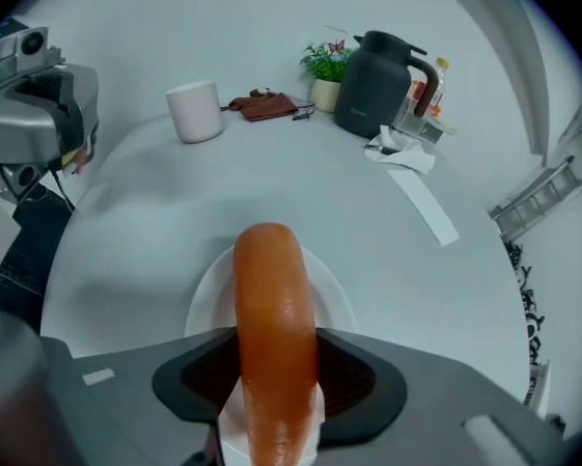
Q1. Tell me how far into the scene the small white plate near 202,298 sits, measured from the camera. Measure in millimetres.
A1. roughly 112mm

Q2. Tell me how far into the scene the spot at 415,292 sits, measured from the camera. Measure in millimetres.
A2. roughly 129mm

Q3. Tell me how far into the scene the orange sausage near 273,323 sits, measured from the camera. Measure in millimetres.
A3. roughly 73mm

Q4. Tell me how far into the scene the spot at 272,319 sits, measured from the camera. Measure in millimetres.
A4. roughly 73mm

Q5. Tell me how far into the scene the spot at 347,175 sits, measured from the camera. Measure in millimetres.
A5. roughly 206mm

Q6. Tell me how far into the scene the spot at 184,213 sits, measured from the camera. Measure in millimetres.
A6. roughly 148mm

